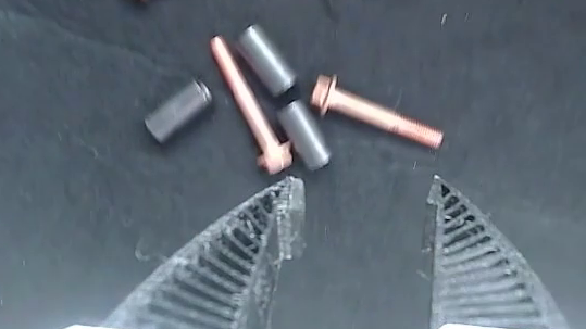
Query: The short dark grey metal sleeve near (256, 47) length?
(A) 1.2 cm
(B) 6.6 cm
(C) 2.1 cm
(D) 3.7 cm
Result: (D)
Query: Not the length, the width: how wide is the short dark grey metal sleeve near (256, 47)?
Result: 1.6 cm
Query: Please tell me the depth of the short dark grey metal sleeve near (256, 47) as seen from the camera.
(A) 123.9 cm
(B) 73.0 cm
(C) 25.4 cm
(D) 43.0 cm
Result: (C)
